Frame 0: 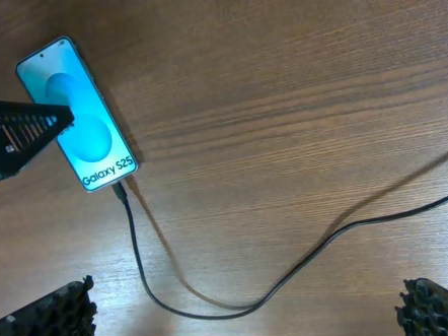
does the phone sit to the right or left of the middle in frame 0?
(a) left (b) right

a

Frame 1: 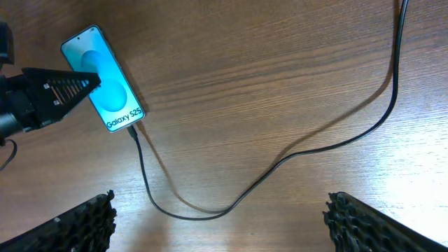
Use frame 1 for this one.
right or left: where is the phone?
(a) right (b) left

b

